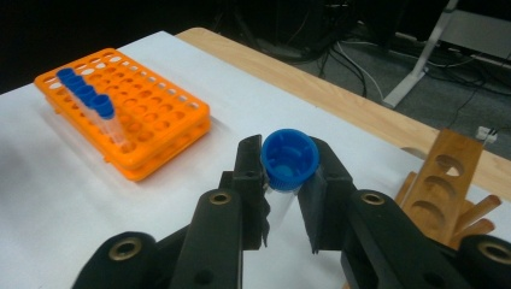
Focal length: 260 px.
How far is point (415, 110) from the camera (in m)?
1.34
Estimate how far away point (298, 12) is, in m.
1.41
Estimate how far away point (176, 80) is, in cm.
44.7
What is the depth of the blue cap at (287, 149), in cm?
8.5
